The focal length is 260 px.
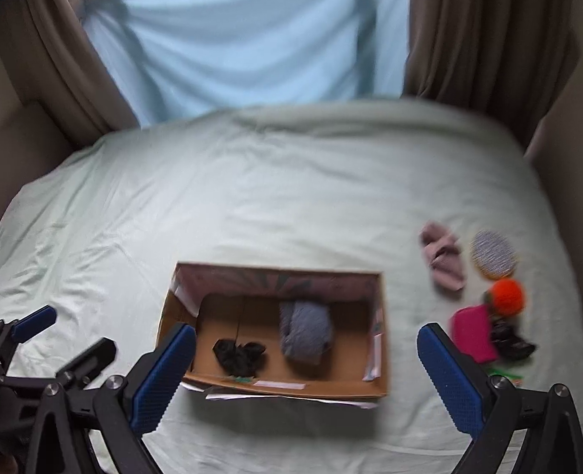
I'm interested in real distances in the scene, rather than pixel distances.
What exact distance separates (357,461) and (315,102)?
811mm

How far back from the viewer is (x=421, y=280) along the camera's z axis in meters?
0.406

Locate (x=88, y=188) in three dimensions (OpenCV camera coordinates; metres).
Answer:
(-0.719, -0.183, 0.712)

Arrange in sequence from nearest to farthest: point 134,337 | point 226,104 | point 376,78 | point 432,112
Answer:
1. point 134,337
2. point 432,112
3. point 376,78
4. point 226,104

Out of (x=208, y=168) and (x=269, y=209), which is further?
(x=208, y=168)

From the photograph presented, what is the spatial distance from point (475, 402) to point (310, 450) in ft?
1.154

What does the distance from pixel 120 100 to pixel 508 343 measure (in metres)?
1.424

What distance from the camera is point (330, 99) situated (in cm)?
91.1

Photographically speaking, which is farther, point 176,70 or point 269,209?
point 176,70

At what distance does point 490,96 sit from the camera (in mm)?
600

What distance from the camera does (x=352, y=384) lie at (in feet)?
1.031

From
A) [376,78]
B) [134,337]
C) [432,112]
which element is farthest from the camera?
[376,78]

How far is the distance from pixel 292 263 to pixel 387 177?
0.276 metres

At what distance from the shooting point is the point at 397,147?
57.3cm

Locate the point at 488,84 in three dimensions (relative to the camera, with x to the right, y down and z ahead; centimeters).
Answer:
(62.4, -50.7, 55.9)

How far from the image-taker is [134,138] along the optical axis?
0.816 m

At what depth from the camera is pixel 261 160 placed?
0.611m

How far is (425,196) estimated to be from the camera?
0.491 m

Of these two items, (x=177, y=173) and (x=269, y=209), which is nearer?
(x=269, y=209)

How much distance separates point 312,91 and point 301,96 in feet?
0.160

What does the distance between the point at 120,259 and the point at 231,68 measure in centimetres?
77.4

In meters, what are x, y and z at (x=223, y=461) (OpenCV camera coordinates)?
(-0.115, 0.352, 0.292)

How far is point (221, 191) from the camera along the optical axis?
0.579 metres
